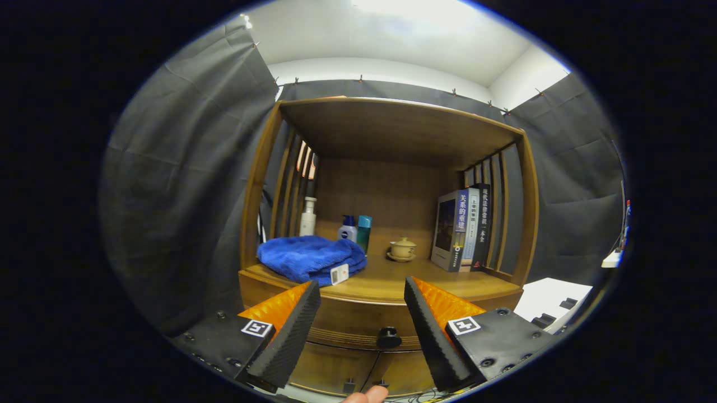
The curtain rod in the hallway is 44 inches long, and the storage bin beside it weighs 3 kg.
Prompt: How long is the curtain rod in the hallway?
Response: The curtain rod in the hallway is 44 inches long.

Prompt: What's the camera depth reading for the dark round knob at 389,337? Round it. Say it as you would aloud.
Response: twenty-two centimetres

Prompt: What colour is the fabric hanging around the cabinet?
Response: Dark grey

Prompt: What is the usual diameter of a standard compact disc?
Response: A standard compact disc is 12 centimetres across.

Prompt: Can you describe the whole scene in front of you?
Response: You are facing an open wooden cabinet with slatted sides, surrounded by dark hanging fabric under a white ceiling. On its shelf are a crumpled blue towel, several bottles, a small lidded cup and some upright books. Your two black and orange jaws reach in from the bottom of the view.

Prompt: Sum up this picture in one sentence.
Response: A two-jawed gripper faces a wooden cabinet shelf that holds a blue towel, some bottles, a lidded cup and a few books.

